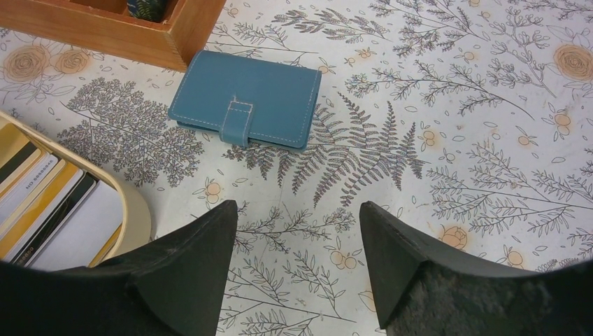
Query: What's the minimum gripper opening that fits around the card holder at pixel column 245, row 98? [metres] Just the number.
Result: 0.104
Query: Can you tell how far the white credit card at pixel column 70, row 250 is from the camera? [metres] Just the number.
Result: 0.203
